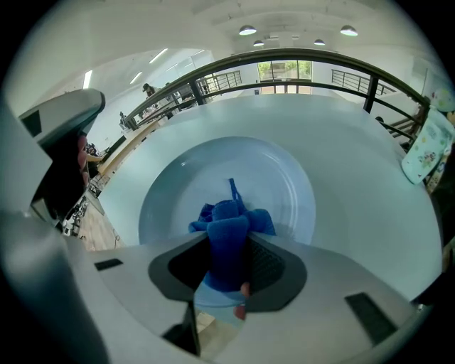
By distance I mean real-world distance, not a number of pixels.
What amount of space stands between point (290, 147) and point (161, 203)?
27.3cm

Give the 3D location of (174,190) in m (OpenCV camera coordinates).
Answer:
(-0.098, 0.027, 0.189)

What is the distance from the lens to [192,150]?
8.28 inches

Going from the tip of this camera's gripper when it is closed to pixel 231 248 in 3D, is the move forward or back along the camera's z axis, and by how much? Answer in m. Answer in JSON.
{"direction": "back", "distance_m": 0.021}

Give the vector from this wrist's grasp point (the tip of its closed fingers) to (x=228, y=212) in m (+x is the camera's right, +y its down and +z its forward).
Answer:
(0.009, -0.017, -0.004)

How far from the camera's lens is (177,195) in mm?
186

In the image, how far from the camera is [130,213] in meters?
0.20

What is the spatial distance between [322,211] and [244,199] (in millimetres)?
111

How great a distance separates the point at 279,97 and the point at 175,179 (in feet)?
1.91

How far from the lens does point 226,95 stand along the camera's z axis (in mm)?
4275

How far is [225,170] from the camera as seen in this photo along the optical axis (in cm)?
19.7

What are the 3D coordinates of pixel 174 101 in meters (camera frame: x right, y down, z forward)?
(-1.215, -1.774, 2.041)

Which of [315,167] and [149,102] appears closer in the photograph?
[315,167]

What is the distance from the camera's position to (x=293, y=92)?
5145 millimetres

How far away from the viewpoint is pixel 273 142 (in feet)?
0.72

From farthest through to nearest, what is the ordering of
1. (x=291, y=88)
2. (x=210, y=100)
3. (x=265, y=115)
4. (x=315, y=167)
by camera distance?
1. (x=291, y=88)
2. (x=210, y=100)
3. (x=265, y=115)
4. (x=315, y=167)

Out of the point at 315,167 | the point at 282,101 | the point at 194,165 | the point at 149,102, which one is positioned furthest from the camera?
the point at 149,102

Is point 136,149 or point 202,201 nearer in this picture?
point 202,201

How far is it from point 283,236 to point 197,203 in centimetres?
13.7

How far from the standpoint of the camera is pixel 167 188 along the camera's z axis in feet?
0.61

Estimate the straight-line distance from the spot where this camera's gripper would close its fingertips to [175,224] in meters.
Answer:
0.10

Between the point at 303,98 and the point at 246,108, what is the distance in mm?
295

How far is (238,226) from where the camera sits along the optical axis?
9.0 centimetres

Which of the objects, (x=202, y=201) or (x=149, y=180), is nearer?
(x=202, y=201)

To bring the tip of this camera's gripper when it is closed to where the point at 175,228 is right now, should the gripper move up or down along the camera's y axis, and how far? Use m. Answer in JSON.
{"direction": "down", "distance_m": 0.031}

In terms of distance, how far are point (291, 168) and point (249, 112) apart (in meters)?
0.32

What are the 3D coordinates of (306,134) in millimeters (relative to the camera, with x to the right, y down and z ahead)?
(194, -104, 212)
